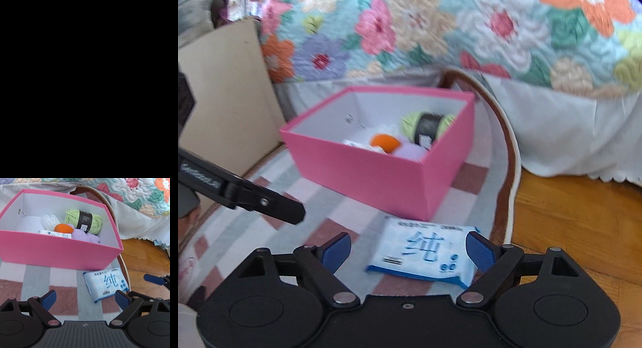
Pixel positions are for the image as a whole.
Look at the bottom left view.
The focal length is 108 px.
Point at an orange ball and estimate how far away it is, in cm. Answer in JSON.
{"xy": [63, 228], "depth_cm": 27.4}
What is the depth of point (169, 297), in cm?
40.3
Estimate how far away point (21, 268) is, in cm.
23.3
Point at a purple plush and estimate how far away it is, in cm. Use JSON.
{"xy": [83, 236], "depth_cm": 30.4}
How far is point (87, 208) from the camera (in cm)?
32.8
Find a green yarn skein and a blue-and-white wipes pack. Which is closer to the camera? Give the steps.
Green yarn skein: at (83, 219), depth ~ 30.4 cm
Blue-and-white wipes pack: at (105, 284), depth ~ 27.7 cm
Depths: 27.7 < 30.4
Closer: blue-and-white wipes pack
